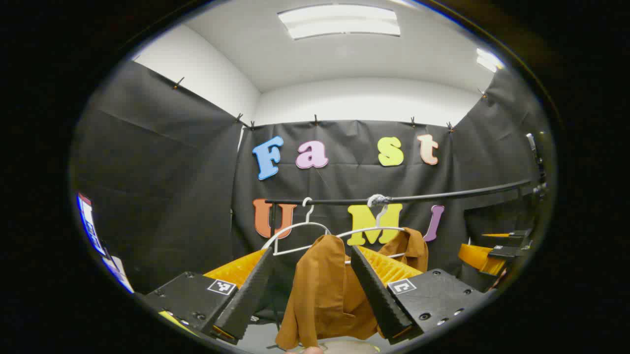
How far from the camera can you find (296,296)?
25.4 cm

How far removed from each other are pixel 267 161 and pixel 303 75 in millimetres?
1861

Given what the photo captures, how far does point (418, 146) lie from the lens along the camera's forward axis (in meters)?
0.853

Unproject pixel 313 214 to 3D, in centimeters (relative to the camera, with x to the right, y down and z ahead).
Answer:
(-0.7, 23.6, 91.5)

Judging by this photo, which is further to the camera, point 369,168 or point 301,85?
point 301,85

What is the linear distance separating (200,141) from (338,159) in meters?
0.944

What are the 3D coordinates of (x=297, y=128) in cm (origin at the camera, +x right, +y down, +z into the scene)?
(-13.9, -46.6, 118.5)

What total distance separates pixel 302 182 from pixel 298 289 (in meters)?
0.799

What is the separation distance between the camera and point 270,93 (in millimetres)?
2235

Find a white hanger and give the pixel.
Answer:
[378, 227]

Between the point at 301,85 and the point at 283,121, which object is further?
the point at 301,85

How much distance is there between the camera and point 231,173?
102.9cm

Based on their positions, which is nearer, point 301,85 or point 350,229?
point 350,229

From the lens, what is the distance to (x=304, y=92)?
1943mm

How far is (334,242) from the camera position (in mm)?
302

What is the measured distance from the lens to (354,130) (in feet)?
3.460

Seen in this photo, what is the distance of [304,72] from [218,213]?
2.348 metres

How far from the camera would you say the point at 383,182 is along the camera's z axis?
0.894 m

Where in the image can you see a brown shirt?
[328,290]

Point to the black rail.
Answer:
[443, 195]
